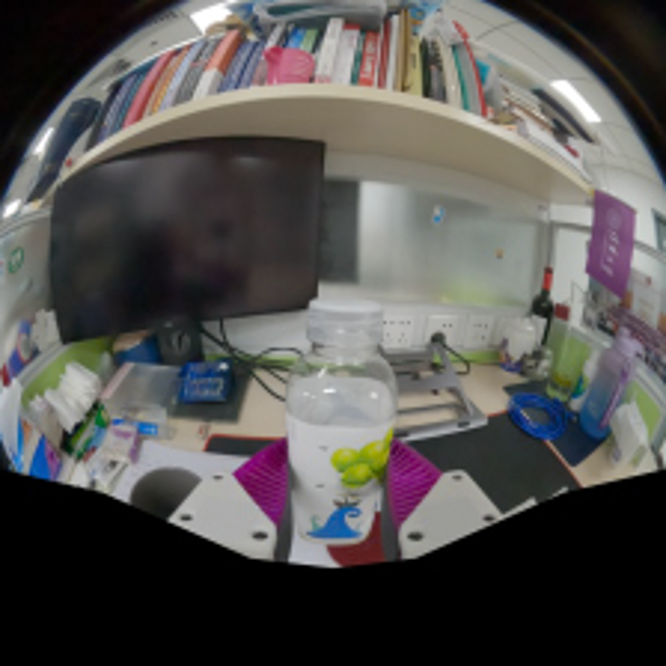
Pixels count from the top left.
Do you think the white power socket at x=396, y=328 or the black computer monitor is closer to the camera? black computer monitor
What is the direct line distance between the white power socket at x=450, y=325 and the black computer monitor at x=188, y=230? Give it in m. 0.564
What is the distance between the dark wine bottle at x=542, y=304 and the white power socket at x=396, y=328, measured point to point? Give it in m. 0.404
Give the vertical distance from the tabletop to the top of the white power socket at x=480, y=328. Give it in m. 0.122
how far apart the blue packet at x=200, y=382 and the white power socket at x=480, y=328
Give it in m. 0.628
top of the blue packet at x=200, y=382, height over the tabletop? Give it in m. 0.058
